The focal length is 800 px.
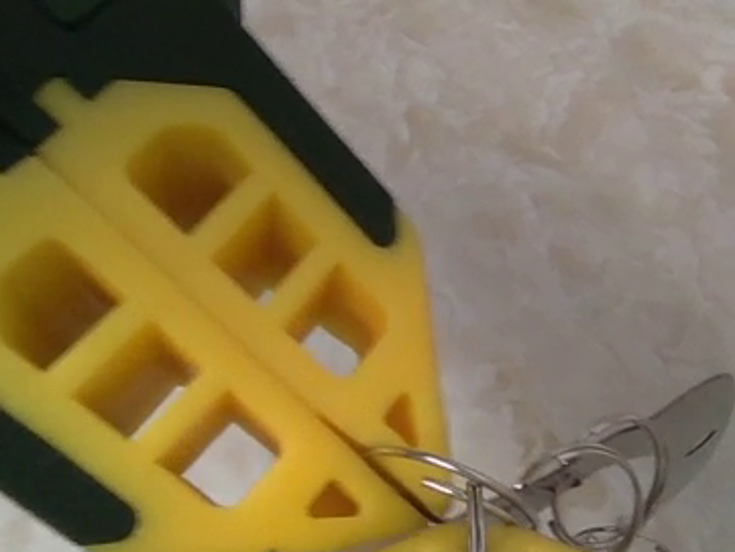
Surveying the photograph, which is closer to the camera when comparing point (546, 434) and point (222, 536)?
point (222, 536)

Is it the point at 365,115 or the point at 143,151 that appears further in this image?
the point at 365,115

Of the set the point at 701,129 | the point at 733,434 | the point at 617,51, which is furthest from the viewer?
the point at 617,51

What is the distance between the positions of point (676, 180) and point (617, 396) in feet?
0.46

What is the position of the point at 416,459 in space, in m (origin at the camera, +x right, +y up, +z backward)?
(0.006, -0.022, -0.097)

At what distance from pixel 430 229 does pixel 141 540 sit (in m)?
0.34

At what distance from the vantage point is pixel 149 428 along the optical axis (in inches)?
3.39

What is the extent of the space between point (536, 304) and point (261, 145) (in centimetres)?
30.8

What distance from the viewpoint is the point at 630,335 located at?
367 mm

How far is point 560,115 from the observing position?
1.506 ft

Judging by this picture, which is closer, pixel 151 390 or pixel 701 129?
pixel 151 390

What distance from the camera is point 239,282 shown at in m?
0.10

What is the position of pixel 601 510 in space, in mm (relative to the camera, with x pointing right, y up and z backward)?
(96, -96, -320)

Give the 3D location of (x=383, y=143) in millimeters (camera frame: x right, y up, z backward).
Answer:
(10, 75, -458)

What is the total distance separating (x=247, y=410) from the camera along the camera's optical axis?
0.09m

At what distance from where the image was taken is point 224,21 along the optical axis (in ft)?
0.29

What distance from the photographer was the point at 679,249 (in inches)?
15.48

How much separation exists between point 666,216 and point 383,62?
20.3 cm

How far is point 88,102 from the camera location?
0.278 feet

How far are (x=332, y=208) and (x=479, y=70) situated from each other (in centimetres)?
41.9

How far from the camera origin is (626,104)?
460 mm

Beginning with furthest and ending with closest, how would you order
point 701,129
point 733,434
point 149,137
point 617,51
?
point 617,51
point 701,129
point 733,434
point 149,137
